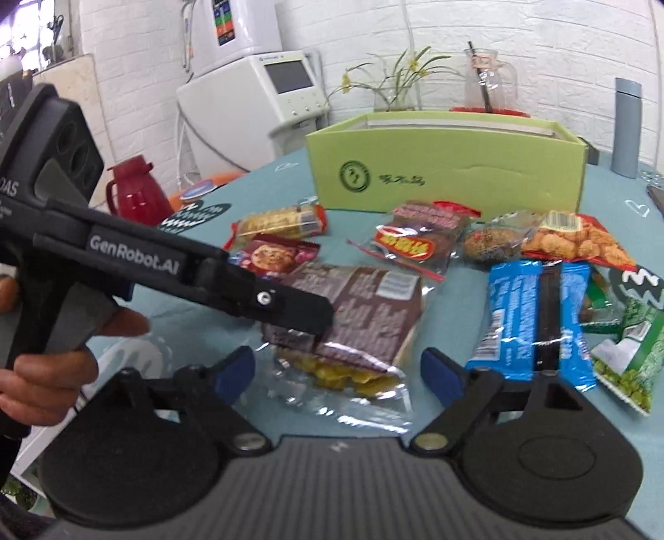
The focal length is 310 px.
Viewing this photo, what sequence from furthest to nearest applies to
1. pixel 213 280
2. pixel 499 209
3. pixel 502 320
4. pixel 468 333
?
pixel 499 209 > pixel 468 333 > pixel 502 320 > pixel 213 280

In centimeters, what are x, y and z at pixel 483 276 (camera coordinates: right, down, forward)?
(10.4, 0.0, 21.1)

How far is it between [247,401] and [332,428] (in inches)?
2.04

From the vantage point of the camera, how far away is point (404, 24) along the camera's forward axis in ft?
1.948

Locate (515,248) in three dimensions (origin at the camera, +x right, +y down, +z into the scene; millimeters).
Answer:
(115, -18, 181)

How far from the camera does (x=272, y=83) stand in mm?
670

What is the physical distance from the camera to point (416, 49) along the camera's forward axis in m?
0.625

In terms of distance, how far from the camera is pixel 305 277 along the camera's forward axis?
0.185m

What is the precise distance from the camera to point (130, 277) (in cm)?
8.6

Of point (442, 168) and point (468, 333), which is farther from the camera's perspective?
point (442, 168)

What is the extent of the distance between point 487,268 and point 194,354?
22.3cm

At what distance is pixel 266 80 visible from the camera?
0.657m

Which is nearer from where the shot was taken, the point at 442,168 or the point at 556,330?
the point at 556,330

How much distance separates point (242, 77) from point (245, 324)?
743mm

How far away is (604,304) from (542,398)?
13.2 cm

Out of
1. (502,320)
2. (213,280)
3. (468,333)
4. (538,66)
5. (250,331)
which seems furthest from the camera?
(538,66)

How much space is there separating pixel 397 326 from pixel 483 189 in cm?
17.9

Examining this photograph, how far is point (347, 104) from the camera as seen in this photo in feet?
2.694

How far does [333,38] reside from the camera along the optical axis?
2.320ft

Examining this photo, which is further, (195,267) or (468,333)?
(468,333)

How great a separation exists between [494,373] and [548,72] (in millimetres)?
775

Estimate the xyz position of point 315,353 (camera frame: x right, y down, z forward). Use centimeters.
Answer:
(-1.2, 3.7, 14.4)

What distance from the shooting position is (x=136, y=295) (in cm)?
27.0
